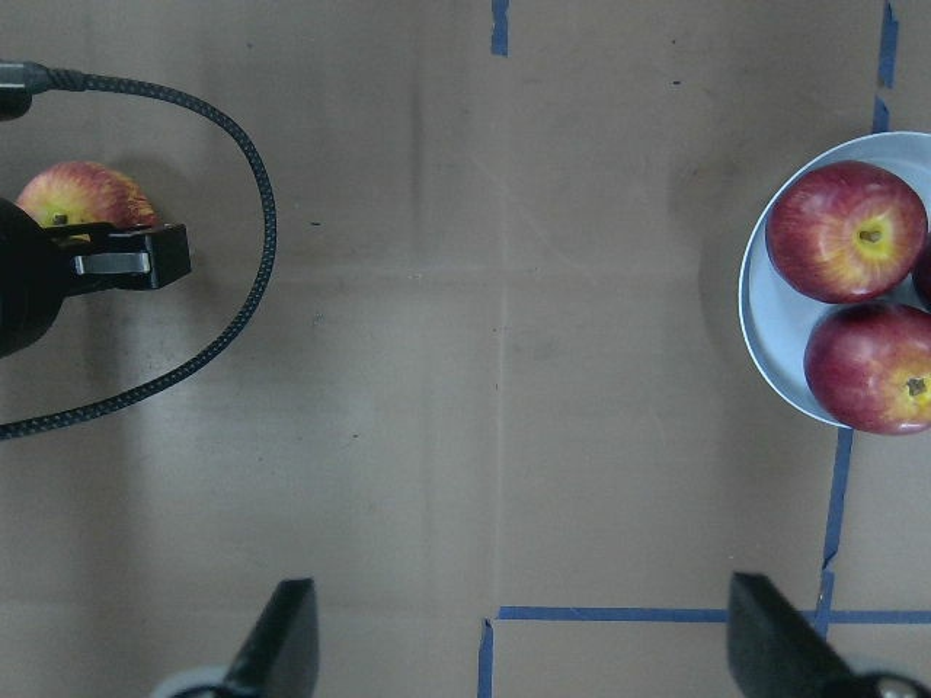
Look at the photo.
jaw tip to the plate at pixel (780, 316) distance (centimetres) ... 33
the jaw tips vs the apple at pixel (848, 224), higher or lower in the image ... lower
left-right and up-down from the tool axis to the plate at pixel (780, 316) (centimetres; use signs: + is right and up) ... [18, 5]
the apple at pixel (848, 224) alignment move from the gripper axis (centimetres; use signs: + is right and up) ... [19, 11]
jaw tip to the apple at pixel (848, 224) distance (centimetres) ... 30
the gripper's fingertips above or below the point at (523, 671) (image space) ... above
